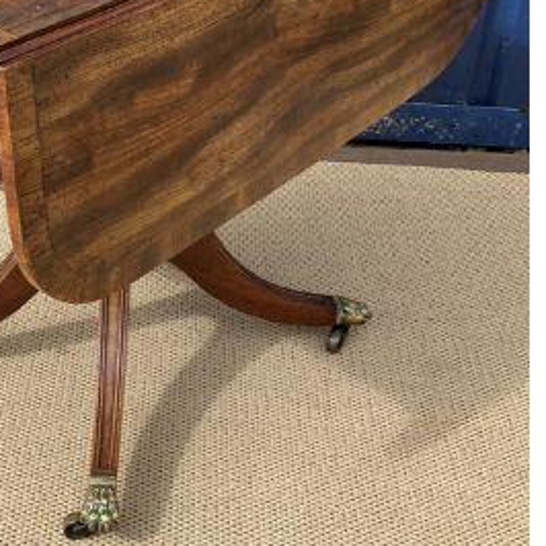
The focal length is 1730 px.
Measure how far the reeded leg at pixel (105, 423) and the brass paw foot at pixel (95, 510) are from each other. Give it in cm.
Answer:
Around 10.4cm.
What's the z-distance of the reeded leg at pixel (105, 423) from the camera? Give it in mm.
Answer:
Around 2041mm.
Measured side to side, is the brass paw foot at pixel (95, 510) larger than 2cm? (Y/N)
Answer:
Y.
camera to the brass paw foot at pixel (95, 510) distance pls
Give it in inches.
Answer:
Around 78.5in.
